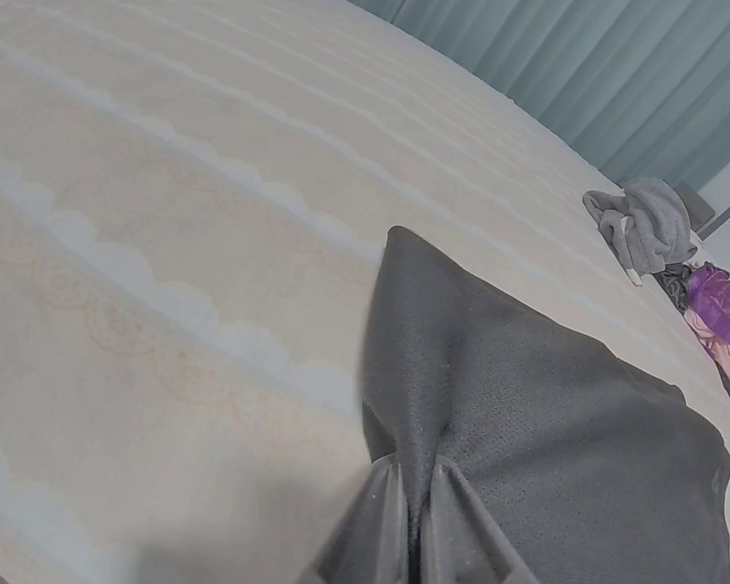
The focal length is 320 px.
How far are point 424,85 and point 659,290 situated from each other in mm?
518

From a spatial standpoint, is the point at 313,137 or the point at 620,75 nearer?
the point at 313,137

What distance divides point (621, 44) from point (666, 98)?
0.331m

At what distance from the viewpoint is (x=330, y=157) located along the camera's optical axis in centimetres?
19.8

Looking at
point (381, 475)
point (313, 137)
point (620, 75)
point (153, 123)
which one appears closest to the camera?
point (381, 475)

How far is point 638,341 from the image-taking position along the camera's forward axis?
24.1 cm

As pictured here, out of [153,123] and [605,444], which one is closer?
[605,444]

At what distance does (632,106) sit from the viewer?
3.360 ft

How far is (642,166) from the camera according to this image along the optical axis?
1.170 meters

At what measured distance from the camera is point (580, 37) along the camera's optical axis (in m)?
0.944

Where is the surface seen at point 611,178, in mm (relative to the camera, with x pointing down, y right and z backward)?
(-579, 1206, -1277)

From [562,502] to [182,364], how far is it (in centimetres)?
14.9

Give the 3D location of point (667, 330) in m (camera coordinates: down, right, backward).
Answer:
(0.050, 0.388, -0.307)

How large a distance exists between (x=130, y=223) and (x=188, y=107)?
0.339 ft

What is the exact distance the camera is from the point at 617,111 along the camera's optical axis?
1070 millimetres

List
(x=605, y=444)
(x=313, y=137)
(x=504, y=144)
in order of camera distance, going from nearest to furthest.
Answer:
(x=605, y=444), (x=313, y=137), (x=504, y=144)

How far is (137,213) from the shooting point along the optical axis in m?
0.119

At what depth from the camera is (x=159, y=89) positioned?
0.573 feet

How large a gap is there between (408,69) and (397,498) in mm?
599

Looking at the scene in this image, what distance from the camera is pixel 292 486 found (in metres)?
0.086

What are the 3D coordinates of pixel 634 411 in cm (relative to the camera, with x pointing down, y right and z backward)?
(7.1, 15.4, -14.2)

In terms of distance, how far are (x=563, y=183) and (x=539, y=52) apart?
1099mm

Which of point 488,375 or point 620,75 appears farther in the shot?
point 620,75
